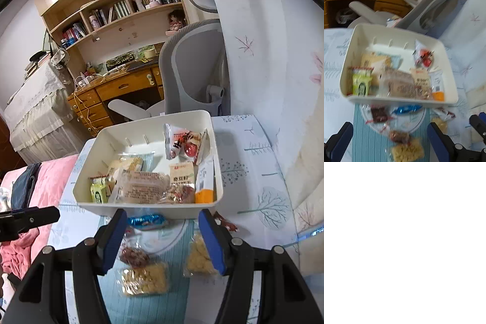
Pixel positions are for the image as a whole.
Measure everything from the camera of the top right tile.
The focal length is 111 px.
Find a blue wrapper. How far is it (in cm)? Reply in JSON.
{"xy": [405, 108], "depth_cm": 28.1}
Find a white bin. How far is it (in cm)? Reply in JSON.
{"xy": [452, 84], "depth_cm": 30.3}
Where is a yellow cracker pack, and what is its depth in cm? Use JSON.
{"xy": [407, 152], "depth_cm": 25.7}
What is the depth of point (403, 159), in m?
0.249
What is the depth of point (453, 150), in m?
0.068
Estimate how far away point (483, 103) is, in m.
0.311
